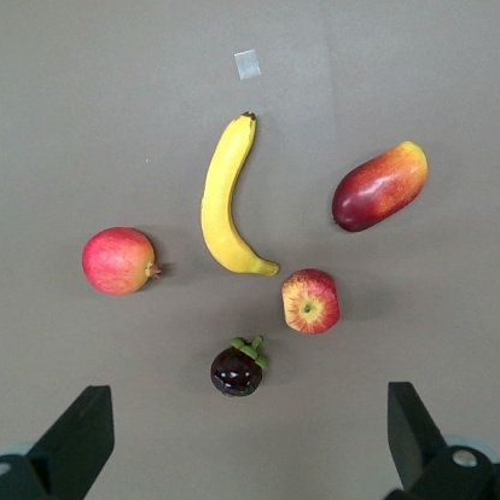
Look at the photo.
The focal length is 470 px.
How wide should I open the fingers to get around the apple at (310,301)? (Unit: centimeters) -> 6.1 cm
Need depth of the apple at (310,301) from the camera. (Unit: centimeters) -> 50.7 cm
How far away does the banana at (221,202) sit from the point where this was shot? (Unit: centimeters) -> 52.2 cm
